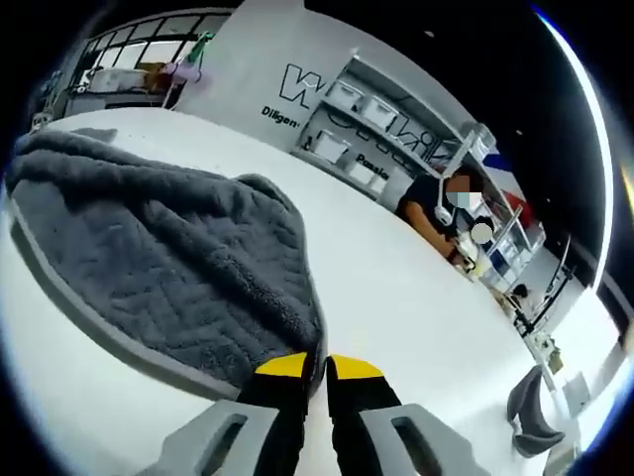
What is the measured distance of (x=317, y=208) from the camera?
1.294 ft

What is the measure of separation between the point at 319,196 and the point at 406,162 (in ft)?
7.954

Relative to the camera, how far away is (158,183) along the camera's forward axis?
5.18 inches

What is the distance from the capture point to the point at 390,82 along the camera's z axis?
4.639 feet

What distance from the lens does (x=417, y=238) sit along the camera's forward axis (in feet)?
2.648

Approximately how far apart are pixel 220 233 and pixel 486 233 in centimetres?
210.0

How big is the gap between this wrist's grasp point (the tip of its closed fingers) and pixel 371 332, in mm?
72

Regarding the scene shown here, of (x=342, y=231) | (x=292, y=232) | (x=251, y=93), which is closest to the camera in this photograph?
(x=292, y=232)

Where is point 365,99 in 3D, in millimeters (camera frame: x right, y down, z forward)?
(445, -1510, 1563)

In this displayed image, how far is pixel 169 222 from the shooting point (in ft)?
0.425

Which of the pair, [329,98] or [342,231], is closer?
[342,231]

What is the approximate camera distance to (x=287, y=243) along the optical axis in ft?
0.664

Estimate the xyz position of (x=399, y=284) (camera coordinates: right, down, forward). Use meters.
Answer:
(0.129, 0.044, 0.316)

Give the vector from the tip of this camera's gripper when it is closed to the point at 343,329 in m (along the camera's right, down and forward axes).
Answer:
(0.009, 0.007, 0.042)

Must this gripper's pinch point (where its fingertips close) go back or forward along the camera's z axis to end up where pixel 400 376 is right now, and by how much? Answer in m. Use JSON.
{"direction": "forward", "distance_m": 0.026}

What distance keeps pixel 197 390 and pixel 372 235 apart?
1.422ft

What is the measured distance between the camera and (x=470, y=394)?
0.169 metres

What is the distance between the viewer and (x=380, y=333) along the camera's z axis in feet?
0.626

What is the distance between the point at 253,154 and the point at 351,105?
5.269 feet

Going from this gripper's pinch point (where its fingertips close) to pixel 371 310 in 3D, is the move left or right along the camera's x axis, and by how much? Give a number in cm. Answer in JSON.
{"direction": "right", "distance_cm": 4.6}

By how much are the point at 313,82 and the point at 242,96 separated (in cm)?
85.0

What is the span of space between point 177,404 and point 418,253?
2.097 ft

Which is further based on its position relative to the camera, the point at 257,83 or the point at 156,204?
the point at 257,83

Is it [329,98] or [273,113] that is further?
[273,113]

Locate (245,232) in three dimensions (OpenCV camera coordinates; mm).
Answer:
(-70, -23, 190)

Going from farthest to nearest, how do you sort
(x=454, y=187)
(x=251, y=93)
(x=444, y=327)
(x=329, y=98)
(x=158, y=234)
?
(x=251, y=93)
(x=329, y=98)
(x=454, y=187)
(x=444, y=327)
(x=158, y=234)

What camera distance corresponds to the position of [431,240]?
37.56 inches
